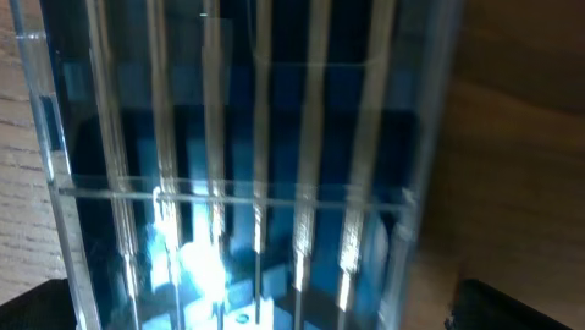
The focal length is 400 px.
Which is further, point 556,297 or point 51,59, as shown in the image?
point 556,297

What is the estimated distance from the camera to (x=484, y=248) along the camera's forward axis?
0.321ft

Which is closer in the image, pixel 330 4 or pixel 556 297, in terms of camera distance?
pixel 330 4

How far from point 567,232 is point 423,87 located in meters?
0.05

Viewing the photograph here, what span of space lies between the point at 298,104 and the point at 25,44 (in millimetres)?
58

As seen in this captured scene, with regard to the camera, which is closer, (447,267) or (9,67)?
(9,67)

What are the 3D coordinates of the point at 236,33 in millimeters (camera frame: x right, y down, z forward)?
(-11, -25, 74)

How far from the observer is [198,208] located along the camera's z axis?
0.08 metres

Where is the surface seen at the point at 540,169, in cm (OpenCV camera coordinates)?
(5.3, 0.1, 9.0)

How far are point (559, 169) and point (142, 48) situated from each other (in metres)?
0.09

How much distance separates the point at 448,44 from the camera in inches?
3.14

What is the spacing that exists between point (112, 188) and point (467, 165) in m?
0.08

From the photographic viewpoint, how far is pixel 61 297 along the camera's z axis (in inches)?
3.46

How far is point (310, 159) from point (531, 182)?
0.05 meters

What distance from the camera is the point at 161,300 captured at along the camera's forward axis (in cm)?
9.1

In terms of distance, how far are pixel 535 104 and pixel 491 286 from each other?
0.04m

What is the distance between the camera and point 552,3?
0.254ft

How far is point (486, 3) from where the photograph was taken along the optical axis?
7.7 centimetres

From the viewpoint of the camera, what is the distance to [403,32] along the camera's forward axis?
0.255ft

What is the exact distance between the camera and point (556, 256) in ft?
0.32

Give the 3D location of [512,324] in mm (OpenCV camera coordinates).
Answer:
(42, 30, 78)
